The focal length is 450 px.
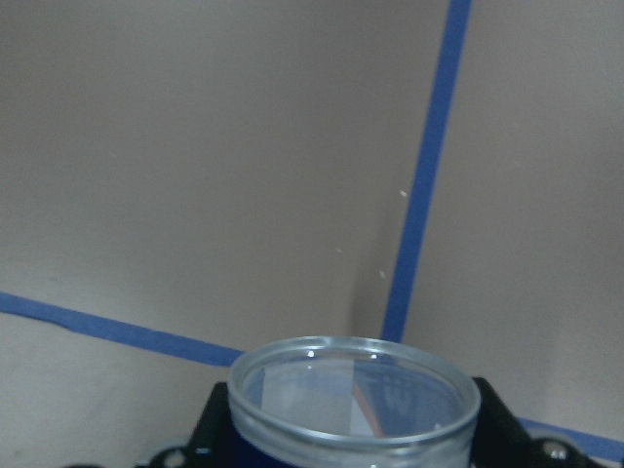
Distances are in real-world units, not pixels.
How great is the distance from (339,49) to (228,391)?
159 mm

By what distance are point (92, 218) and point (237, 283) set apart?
7.4 cm

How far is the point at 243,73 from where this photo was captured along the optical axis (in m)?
0.213

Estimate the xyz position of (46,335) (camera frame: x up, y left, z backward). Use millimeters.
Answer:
(-47, 124, -210)

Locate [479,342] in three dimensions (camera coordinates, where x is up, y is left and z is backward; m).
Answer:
(-0.050, -0.077, -0.211)

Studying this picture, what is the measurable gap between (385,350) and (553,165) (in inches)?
4.61

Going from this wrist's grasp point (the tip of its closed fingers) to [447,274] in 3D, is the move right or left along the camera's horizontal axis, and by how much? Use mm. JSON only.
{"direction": "right", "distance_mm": 50}

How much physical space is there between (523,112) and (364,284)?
11.0 centimetres

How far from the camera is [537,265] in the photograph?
21.1cm

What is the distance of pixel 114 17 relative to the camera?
21.4cm

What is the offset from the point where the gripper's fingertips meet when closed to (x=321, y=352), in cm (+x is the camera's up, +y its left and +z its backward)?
(0.8, 0.9, -3.4)

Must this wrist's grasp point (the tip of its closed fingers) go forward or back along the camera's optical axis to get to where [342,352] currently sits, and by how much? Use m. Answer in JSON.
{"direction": "forward", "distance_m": 0.036}

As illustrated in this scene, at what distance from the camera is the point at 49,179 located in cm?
21.2

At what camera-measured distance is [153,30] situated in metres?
0.214

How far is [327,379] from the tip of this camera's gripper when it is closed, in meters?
0.029

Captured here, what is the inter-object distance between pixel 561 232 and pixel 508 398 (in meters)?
0.081

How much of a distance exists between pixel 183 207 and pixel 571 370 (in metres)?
0.196

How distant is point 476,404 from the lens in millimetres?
137

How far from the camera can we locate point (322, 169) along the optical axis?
21.2 centimetres

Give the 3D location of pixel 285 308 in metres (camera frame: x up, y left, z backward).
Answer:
(-0.034, 0.013, -0.211)

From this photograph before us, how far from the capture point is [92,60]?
21.3 cm

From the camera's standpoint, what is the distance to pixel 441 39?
8.43 inches
